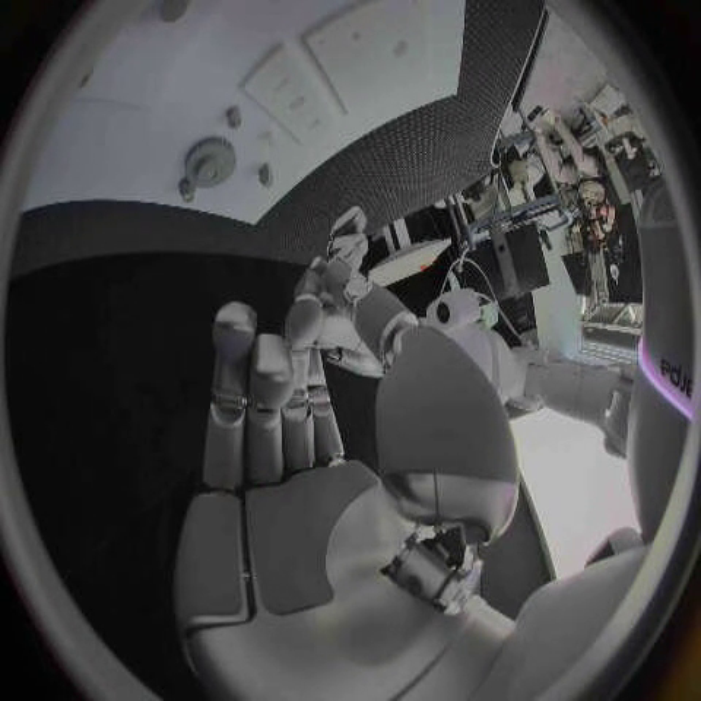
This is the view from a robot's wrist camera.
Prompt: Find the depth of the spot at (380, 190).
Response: It's 396 mm away.

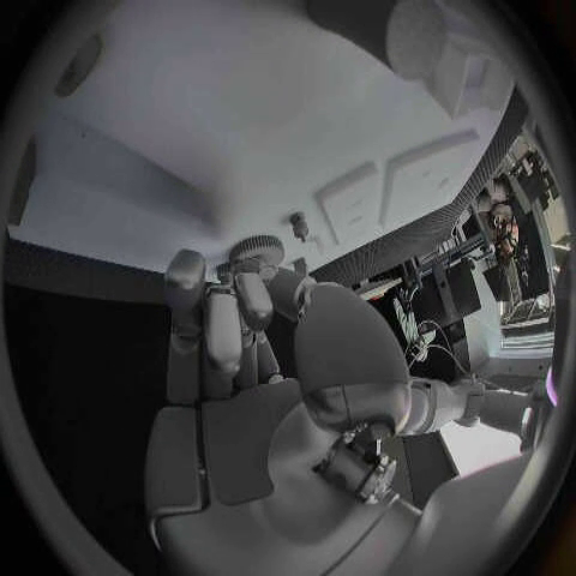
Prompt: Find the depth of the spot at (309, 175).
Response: It's 100 mm away.

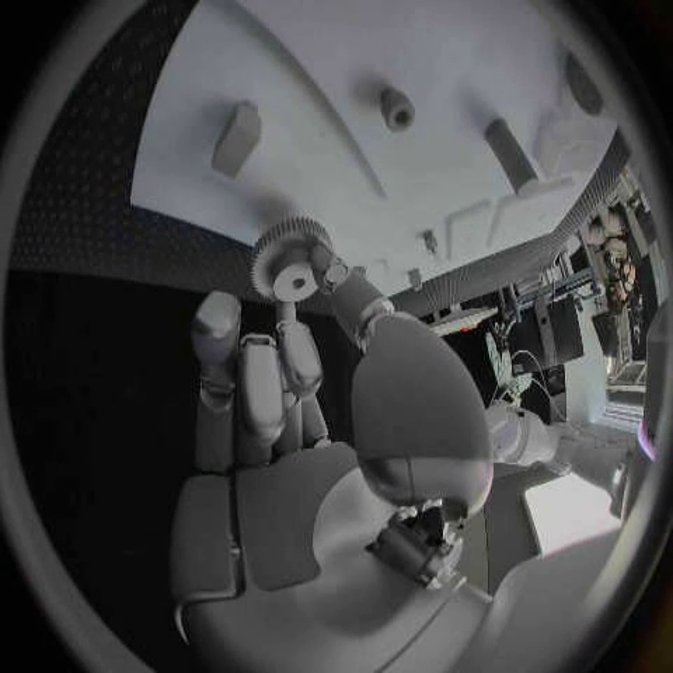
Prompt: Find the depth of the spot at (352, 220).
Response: It's 153 mm away.

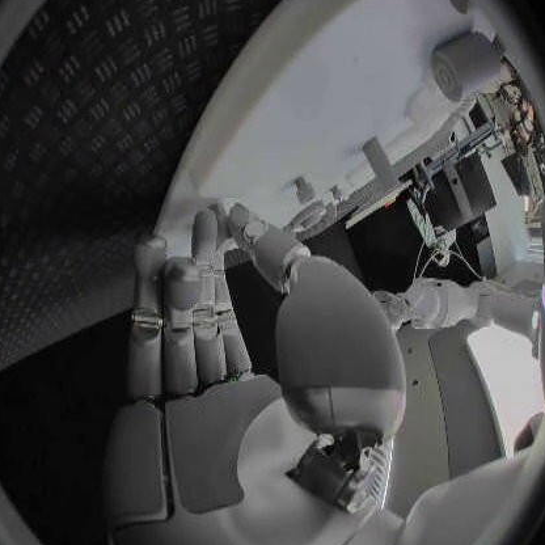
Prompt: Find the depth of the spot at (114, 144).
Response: It's 42 mm away.

